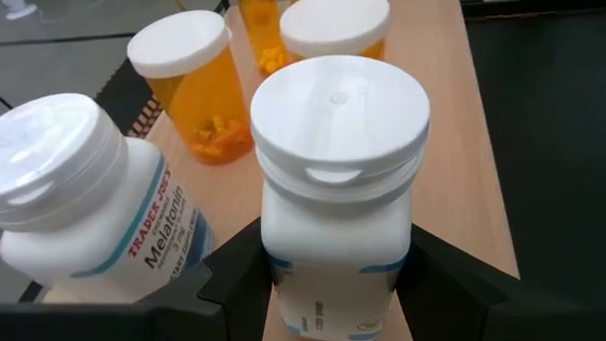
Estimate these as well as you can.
what depth is the spot at x=429, y=272 at
Report lengths in millimeters. approximately 77 millimetres
Need to know if the spot at x=581, y=277 is further from the camera than the spot at x=1, y=68. Return a boolean. false
What's the distance from my viewpoint to the spot at x=87, y=197 in millimeters? approximately 89 millimetres
I'd like to know which is nearer the camera: the spot at x=29, y=75 or the spot at x=11, y=13. the spot at x=29, y=75
Depth to the spot at x=295, y=51, please. Report lengths in millimeters. approximately 138 millimetres
